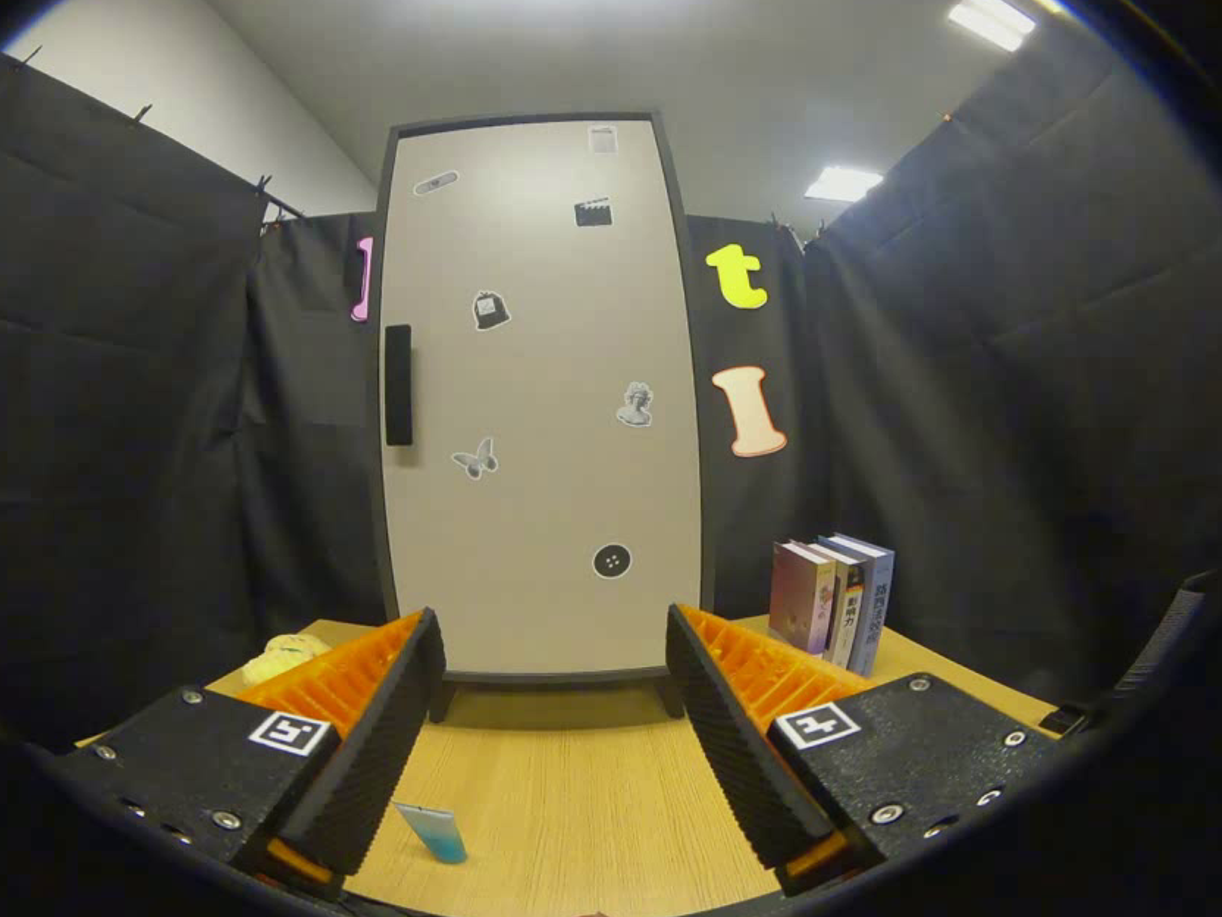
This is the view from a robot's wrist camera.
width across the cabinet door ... 33.3 cm
